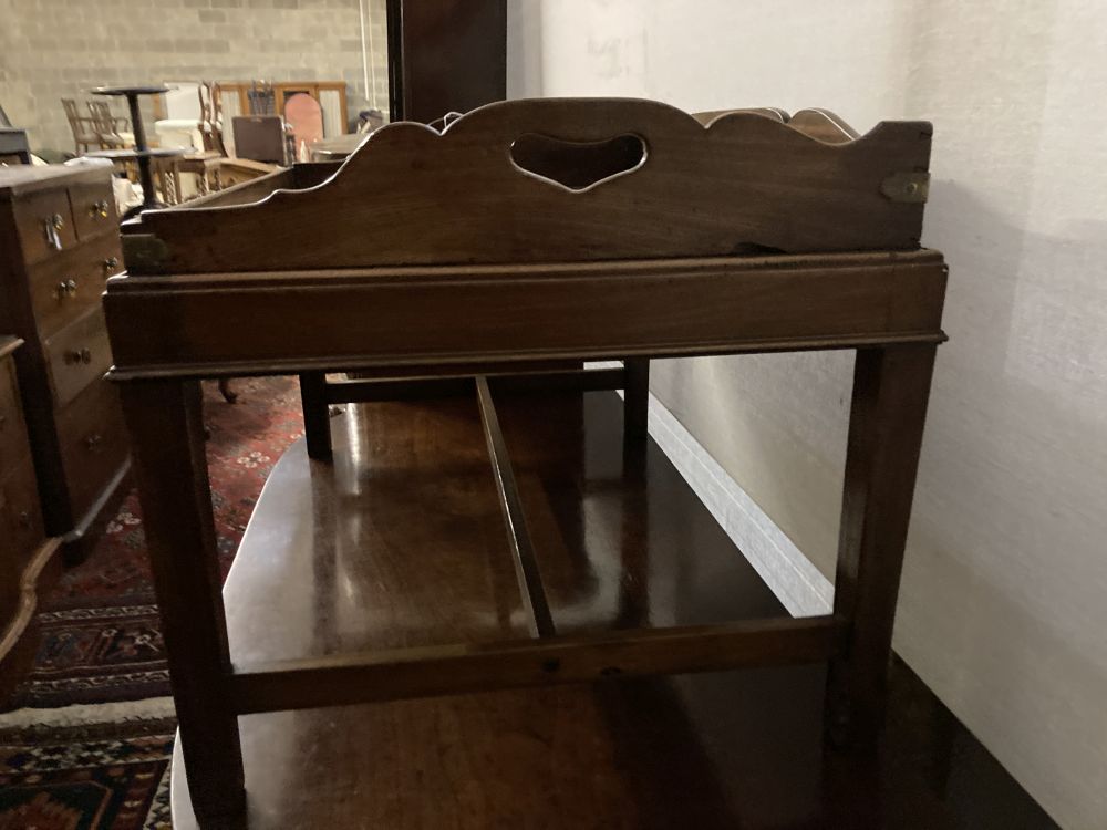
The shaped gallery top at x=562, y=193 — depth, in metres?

~0.719 metres.

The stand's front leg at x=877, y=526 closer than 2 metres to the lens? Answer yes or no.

Yes.

